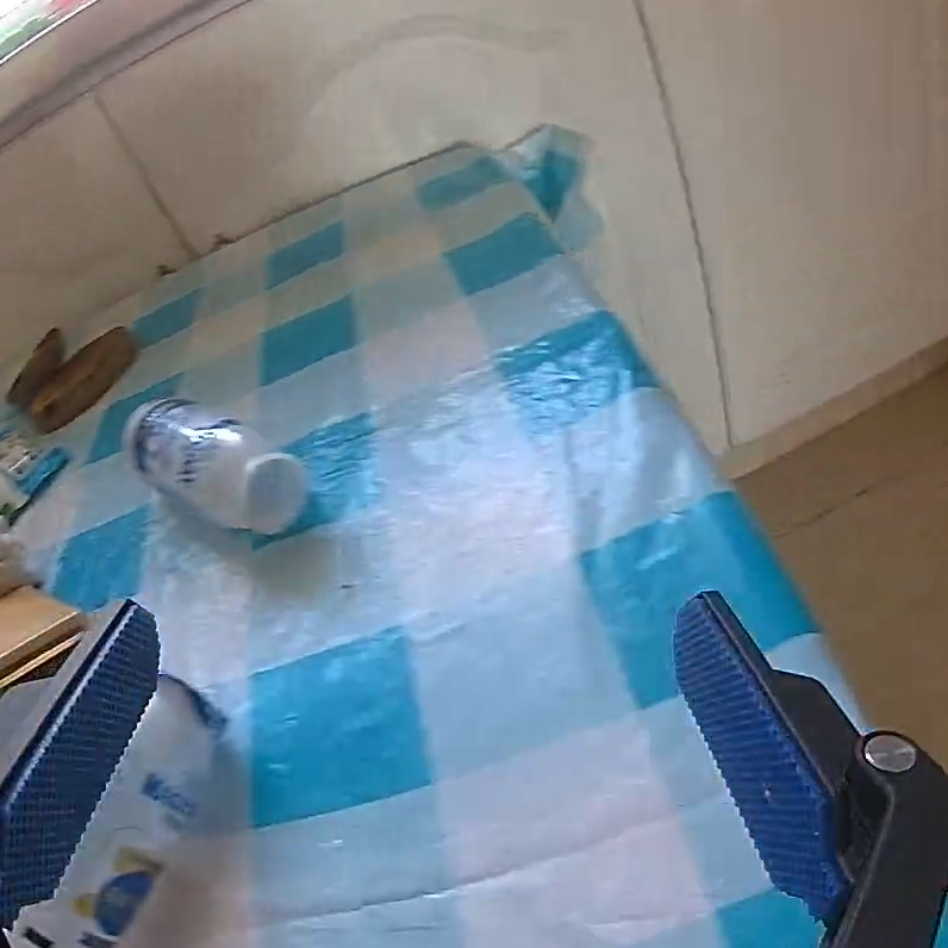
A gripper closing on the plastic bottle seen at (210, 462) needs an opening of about 1.4 inches.
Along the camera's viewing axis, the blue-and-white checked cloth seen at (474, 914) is 5.7 inches out.
